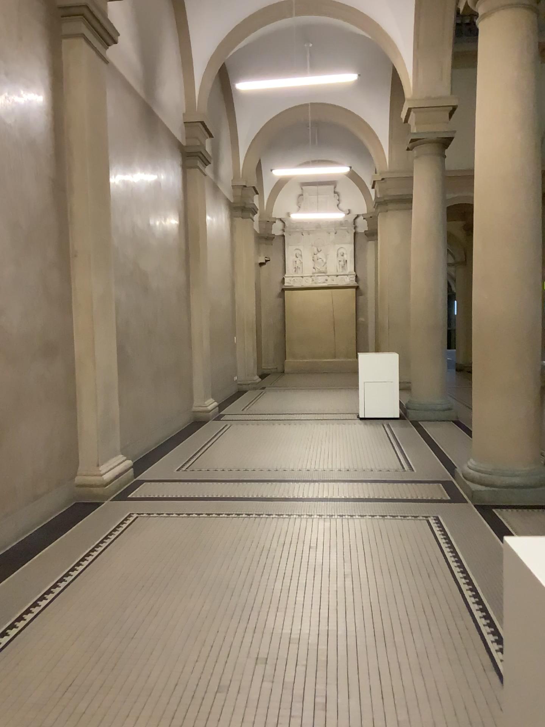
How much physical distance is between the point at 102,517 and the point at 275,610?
2.04 metres

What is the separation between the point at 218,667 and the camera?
2604mm

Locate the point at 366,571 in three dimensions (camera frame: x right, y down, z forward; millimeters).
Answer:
(546, 1236, 3564)

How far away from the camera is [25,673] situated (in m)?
2.61

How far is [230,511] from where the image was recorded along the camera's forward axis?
4754 mm

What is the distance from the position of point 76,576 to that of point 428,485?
283 centimetres

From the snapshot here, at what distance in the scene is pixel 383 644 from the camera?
9.03 feet

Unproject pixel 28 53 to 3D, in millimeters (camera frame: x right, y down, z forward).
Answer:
(-1767, -2213, 4348)

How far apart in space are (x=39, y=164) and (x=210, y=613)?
3453 mm

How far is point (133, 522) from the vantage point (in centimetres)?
450

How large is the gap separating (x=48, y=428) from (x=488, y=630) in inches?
140

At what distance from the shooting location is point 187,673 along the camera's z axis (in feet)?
8.43

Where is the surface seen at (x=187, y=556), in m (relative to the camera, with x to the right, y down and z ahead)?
(-0.55, 1.24, 3.84)

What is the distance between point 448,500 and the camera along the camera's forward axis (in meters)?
4.72

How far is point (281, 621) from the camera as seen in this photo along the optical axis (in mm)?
2969

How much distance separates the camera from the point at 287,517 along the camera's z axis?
15.1ft
